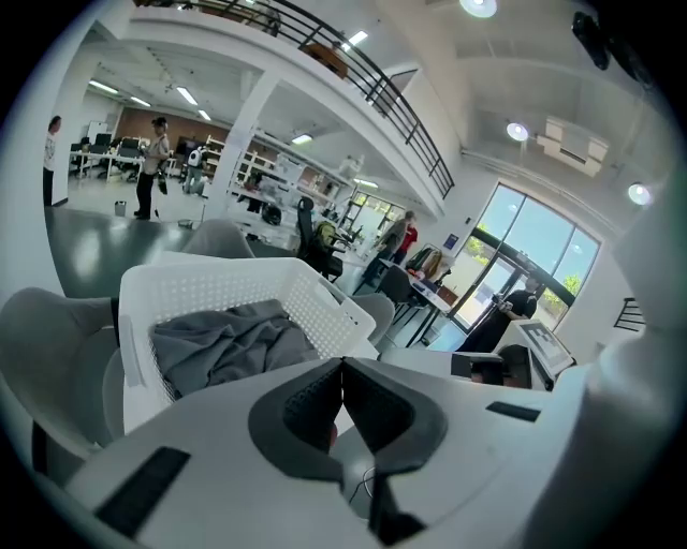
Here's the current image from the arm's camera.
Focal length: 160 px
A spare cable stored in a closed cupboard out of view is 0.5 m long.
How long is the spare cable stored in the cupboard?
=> 0.5 m
What is the distance between the grey clothes seen at (232, 346) and point (370, 199), measured point to point?
=> 755.0 centimetres
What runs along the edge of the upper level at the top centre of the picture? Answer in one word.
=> Railing
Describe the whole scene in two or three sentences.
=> A fisheye view shows a bright, open workspace with an upper level, desks, chairs and large windows. In the foreground, a dark gripper sits in front of a white perforated basket holding grey fabric. Several people are standing around the room in the background.
How far away does point (216, 188) sit from the point where this was shot?
=> 175.2 centimetres
If you measured from the camera, would the grey clothes seen at (232, 346) or point (346, 314) be closer?
=> The grey clothes seen at (232, 346)
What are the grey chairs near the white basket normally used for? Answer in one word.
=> Sitting
